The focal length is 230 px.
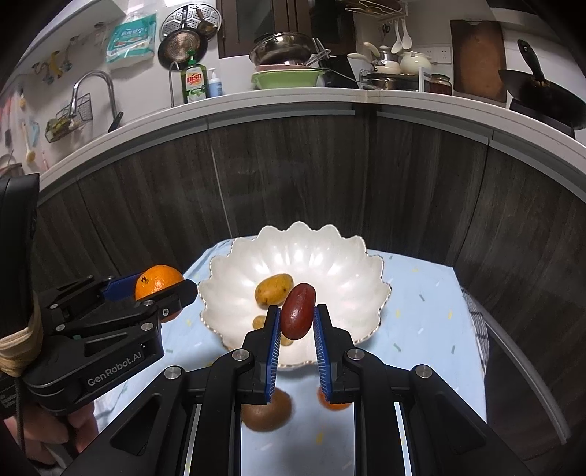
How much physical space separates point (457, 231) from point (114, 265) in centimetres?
90.4

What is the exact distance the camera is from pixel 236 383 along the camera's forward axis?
0.214 ft

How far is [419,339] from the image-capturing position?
11.25 inches

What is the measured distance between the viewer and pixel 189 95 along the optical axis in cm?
66.2

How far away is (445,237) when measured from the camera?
16.81 inches

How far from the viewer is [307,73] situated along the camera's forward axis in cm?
63.0

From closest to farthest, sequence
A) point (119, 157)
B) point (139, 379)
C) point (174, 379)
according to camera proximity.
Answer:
point (174, 379), point (139, 379), point (119, 157)

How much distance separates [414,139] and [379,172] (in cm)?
17.0

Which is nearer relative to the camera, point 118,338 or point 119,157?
point 118,338

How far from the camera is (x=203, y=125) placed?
1.410 feet

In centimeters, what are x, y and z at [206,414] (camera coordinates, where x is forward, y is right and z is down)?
(4.8, -2.6, 4.6)

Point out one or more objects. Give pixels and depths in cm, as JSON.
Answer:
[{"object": "red fruit", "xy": [299, 316], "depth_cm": 11.2}]

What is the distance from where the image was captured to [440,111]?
30.4cm

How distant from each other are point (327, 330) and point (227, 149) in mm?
512

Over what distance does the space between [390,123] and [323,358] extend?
590 mm

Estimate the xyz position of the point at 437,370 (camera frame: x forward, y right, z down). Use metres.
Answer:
(0.238, 0.197, 0.163)

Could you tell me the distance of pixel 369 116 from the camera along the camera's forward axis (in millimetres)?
537

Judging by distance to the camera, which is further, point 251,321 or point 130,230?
point 130,230
